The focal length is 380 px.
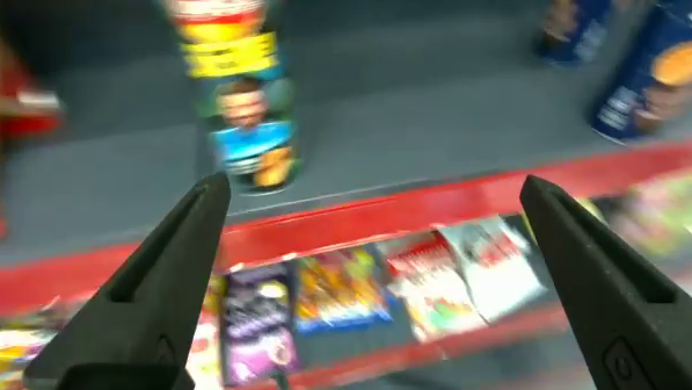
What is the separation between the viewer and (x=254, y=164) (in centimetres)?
28.4

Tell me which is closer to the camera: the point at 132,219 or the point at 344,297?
the point at 132,219

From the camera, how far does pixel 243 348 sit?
60.8 cm

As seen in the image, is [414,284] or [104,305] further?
[414,284]

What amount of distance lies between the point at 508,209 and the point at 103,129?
40.0 cm

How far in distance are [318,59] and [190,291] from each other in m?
0.41

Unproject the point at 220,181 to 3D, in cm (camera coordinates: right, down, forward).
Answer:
(-4.0, -0.4, 12.0)

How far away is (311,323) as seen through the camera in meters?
0.62

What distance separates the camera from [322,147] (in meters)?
0.35

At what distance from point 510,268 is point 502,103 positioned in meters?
0.41

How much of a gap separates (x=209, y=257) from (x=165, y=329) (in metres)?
0.03

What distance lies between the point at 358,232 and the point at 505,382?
2.875ft

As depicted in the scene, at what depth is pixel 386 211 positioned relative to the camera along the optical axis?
0.31 meters

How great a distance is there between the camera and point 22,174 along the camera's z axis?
33.9 cm

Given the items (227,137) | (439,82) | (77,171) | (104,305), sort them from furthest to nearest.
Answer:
1. (439,82)
2. (77,171)
3. (227,137)
4. (104,305)

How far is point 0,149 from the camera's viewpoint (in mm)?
363

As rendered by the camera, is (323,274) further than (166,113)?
Yes

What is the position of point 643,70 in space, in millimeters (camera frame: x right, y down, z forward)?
(253, -106, 319)

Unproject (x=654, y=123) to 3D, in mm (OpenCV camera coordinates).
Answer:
(276, -64, 334)

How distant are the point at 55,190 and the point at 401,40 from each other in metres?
0.41

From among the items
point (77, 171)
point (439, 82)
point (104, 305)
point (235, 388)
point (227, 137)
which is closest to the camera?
point (104, 305)

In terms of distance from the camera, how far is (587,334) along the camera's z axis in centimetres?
9.1

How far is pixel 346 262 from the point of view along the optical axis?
2.246ft
